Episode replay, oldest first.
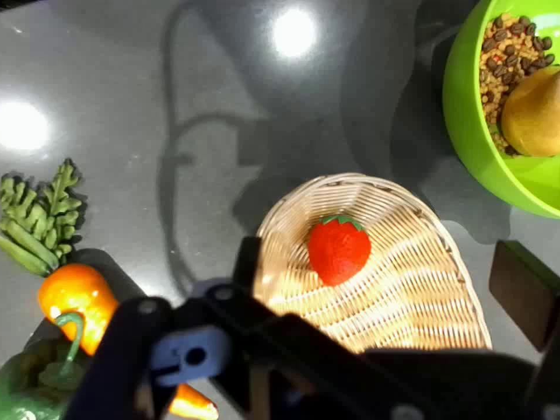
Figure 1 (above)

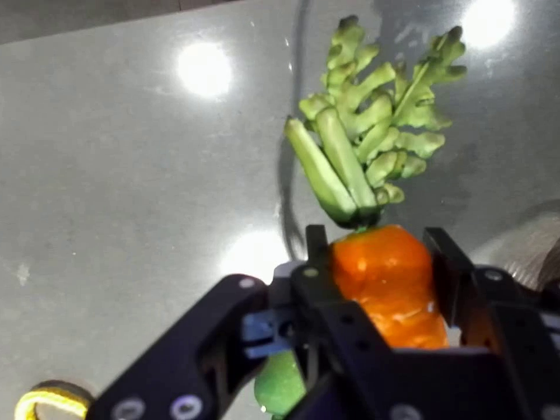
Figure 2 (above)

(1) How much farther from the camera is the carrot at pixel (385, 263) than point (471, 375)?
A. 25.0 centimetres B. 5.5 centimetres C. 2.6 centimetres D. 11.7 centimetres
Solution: B. 5.5 centimetres
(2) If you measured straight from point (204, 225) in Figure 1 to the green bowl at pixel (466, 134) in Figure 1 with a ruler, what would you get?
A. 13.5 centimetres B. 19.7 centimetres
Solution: B. 19.7 centimetres
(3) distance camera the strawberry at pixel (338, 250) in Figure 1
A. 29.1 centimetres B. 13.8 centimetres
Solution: A. 29.1 centimetres
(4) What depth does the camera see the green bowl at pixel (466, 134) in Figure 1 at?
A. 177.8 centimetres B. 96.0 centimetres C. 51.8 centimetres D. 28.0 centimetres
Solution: D. 28.0 centimetres
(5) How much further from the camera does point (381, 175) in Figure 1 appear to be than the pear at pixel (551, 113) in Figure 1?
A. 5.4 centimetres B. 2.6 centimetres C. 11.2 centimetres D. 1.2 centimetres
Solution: A. 5.4 centimetres
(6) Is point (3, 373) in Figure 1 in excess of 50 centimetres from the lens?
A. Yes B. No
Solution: B. No
